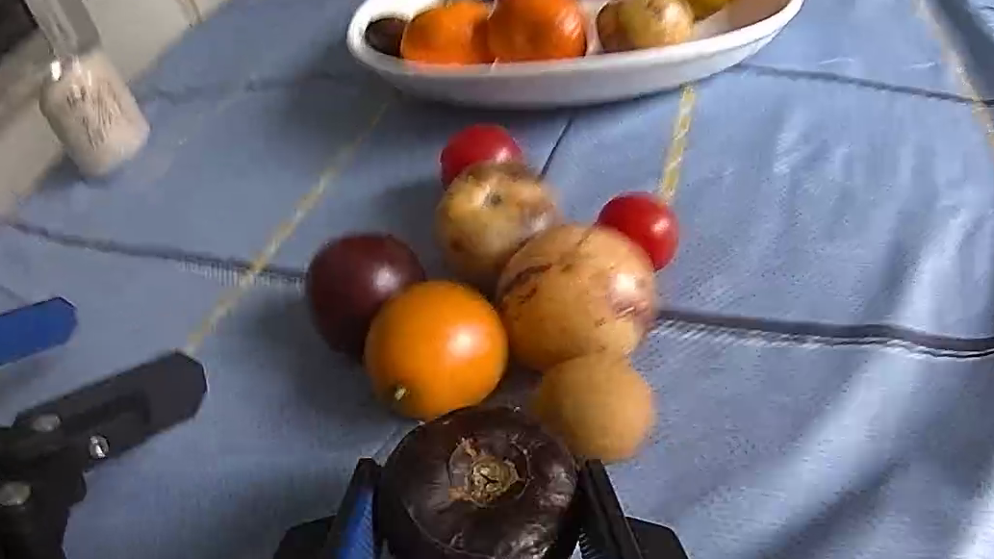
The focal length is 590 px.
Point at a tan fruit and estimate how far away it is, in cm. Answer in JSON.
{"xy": [576, 296], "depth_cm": 15.1}
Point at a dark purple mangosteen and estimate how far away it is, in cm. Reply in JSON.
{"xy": [482, 518], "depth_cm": 10.5}
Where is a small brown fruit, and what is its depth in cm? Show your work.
Location: (598, 407)
Edges: (561, 363), (639, 448)
Size in pixels = √((639 - 561)² + (448 - 363)²) = 115 px
Real size ≈ 2.9 cm
Depth = focal length × real size / size in pixels = 590 × 2.9 / 115 = 14.9 cm
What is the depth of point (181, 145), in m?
0.352
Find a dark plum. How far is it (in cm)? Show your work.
Location: (362, 289)
Edges: (317, 332), (394, 236)
Size in pixels = √((394 - 317)² + (332 - 236)²) = 123 px
Real size ≈ 3.9 cm
Depth = focal length × real size / size in pixels = 590 × 3.9 / 123 = 18.7 cm
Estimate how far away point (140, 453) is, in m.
0.184
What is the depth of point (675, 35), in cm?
22.3
